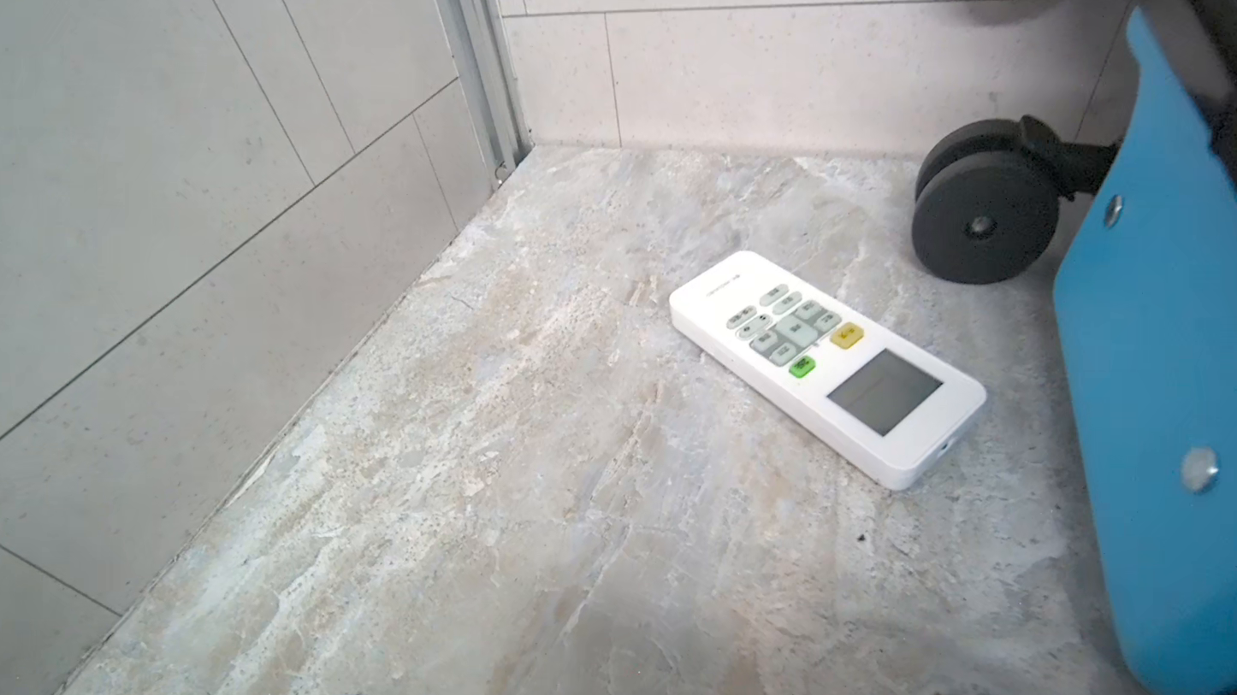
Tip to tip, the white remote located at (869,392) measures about 13.1cm.
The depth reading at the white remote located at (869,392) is 22.0cm.
